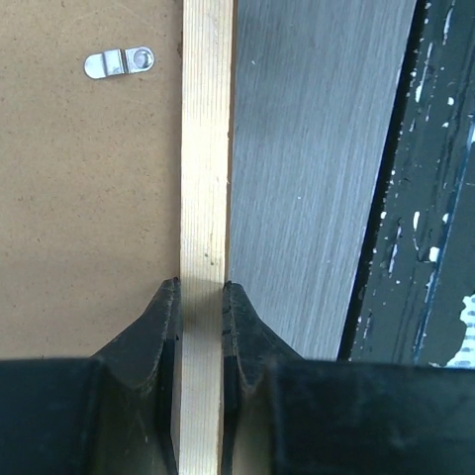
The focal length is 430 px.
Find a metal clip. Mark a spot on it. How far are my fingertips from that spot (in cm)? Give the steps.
Where the fingertips would meet: at (199, 291), depth ≈ 14.9 cm
Metal clip: at (115, 61), depth ≈ 13.3 cm
Ahead = object depth - fingertip depth = 13.3 - 14.9 = -1.6 cm
Right of the fingertips ≈ -2.6 cm
Down from the fingertips ≈ -7.4 cm
Distance = √(ahead² + right² + down²) = √((-1.6)² + (-2.6)² + (-7.4)²) = 8.0 cm
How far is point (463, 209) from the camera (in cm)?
32.7
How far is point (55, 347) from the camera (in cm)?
17.6
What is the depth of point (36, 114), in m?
0.142
